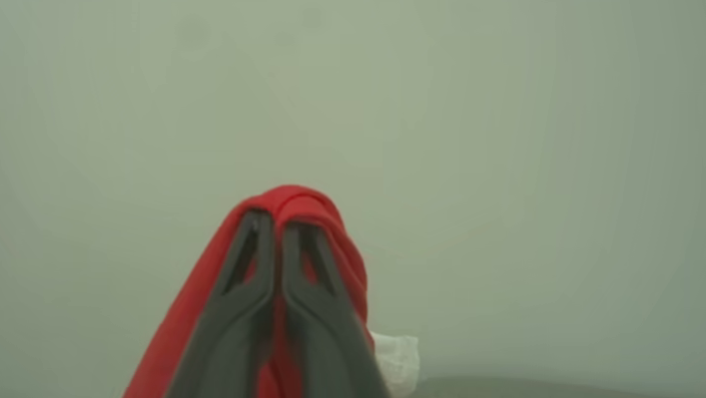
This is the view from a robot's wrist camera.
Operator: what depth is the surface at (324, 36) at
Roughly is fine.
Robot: ~48 centimeters
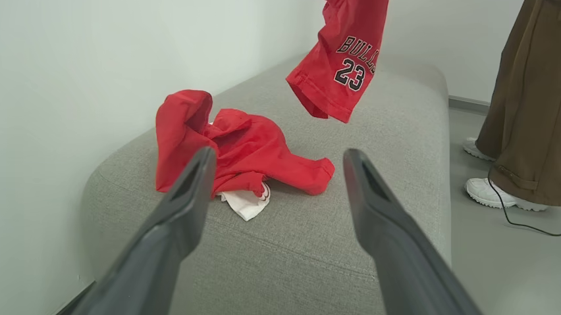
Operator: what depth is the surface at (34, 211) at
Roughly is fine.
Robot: ~49 centimeters
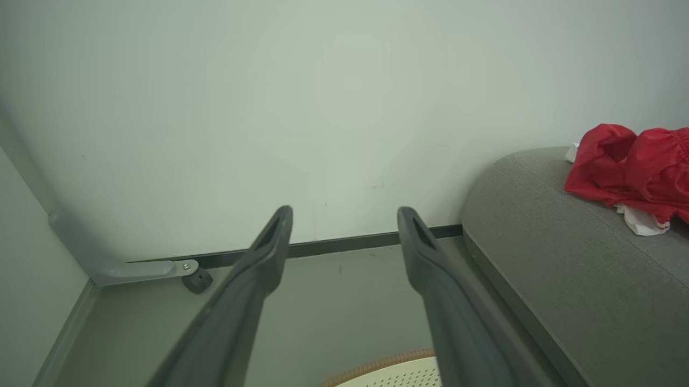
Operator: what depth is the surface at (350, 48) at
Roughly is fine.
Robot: ~44 centimeters
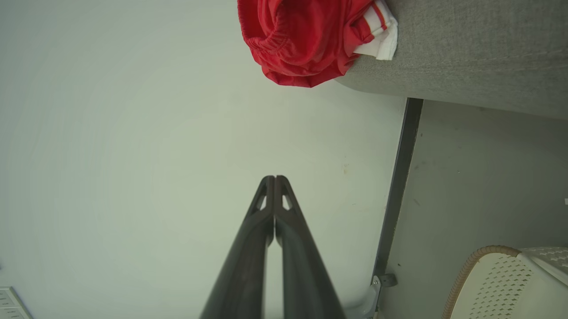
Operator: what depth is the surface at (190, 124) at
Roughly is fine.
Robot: ~53 centimeters
